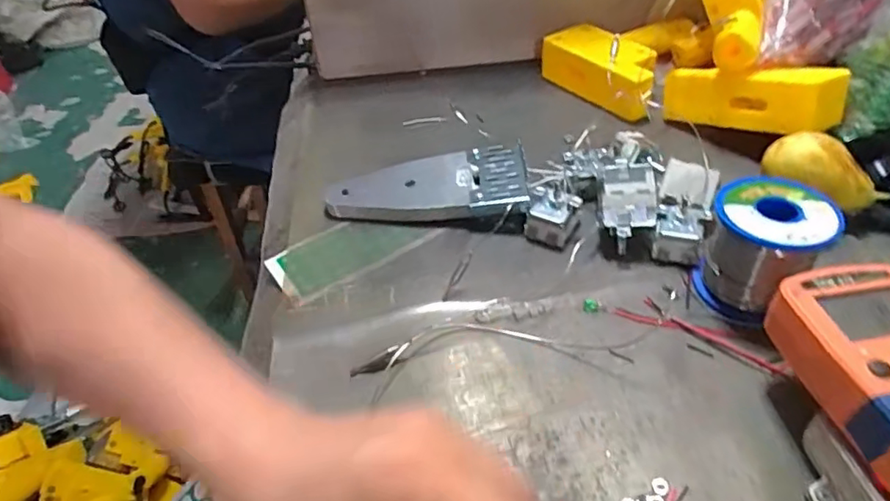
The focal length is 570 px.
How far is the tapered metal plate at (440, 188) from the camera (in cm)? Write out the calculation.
Edges: (324, 202), (527, 176)
Physical size ~ 16.1 cm
Size in the image = sqrt((527 - 324)**2 + (202 - 176)**2) = 205 px
Distance from the camera = focal length * physical size / size in the image = 570 * 16.1 / 205 = 44.8 cm
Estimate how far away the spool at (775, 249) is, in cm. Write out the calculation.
Edges: (815, 188), (706, 305)
Physical size ~ 9.7 cm
Size in the image = sqrt((815 - 706)**2 + (305 - 188)**2) = 160 px
Distance from the camera = focal length * physical size / size in the image = 570 * 9.7 / 160 = 34.6 cm
